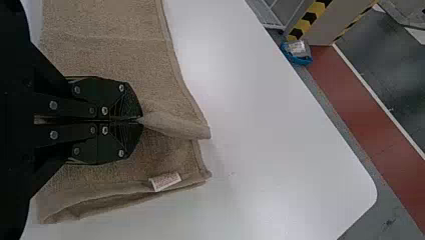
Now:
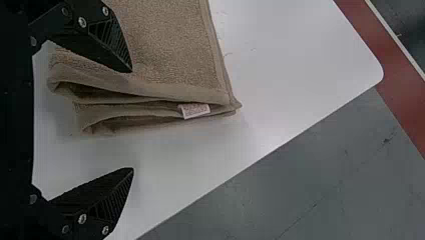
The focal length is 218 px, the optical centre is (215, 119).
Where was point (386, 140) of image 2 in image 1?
[389, 222]
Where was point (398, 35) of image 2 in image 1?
[390, 109]
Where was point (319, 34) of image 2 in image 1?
[306, 149]
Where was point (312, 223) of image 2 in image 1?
out of view
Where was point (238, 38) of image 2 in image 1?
[215, 162]
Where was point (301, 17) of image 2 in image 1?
[288, 130]
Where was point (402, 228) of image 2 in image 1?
out of view
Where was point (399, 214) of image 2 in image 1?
out of view
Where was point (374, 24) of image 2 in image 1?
[366, 98]
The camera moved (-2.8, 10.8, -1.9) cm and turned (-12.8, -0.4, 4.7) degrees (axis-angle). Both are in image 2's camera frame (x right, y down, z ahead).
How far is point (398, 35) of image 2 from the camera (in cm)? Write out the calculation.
Match in image 1: (390, 109)
Lens distortion: small
With the camera's turn undone = (390, 109) rotated by (12.8, 0.4, -4.7) degrees = (397, 43)
Shift in y = 43 - 35 = 8 px, too small to triangulate
Estimated depth ≈ 234.4 cm
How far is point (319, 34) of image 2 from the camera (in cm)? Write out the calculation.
Match in image 1: (306, 149)
Lens distortion: small
With the camera's turn undone = (306, 149) rotated by (12.8, 0.4, -4.7) degrees = (308, 92)
Shift in y = 92 - 34 = 58 px
Pixels from centre = 92 - 119 = -27 px
Depth = (focal length × move down - pixels from centre × move ahead) / shift = (218 × 10.8 - (-27) × (-1.9)) / 58 = (2354.4 - 51.3) / 58 = 2303.1 / 58 = 39.7 cm
